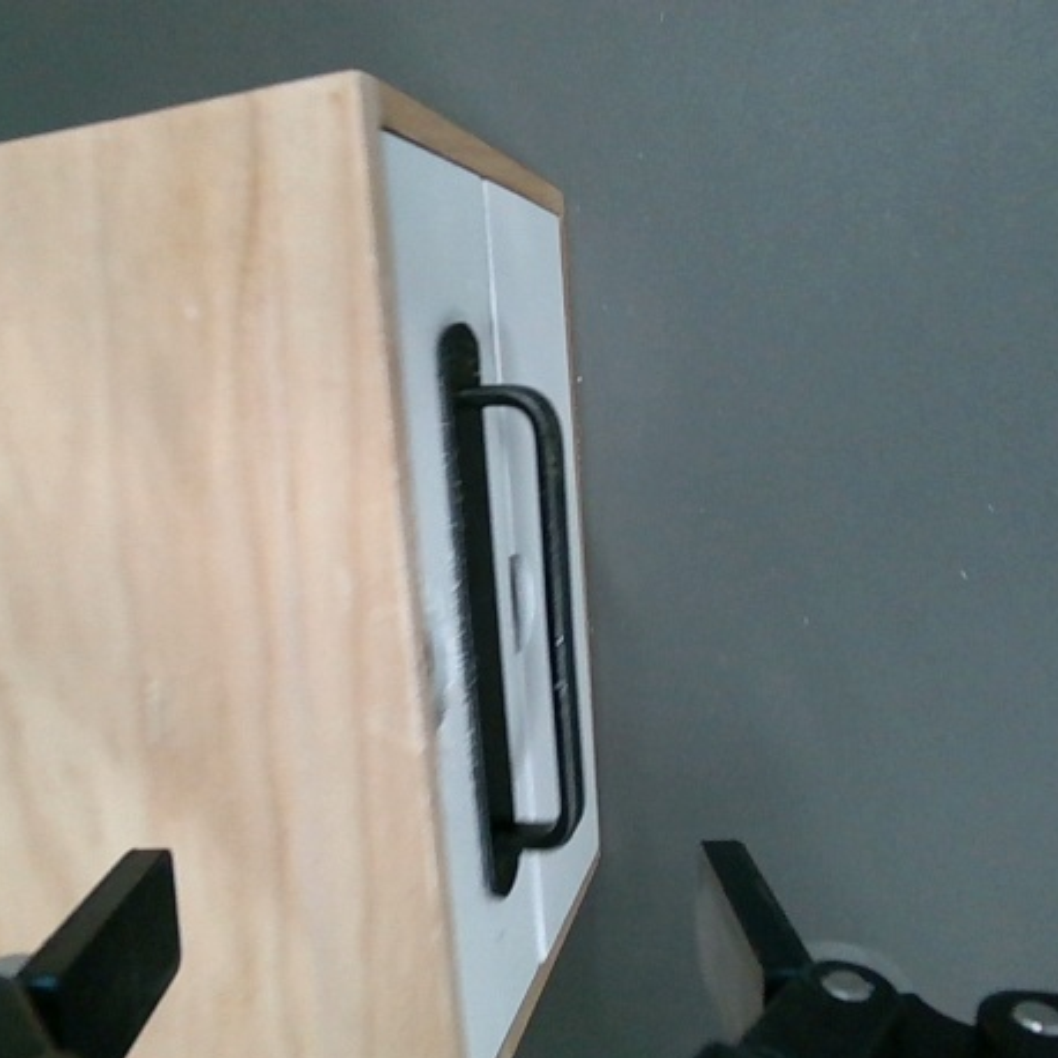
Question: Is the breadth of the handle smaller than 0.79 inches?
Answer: no

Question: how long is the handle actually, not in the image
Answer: 6.7 inches

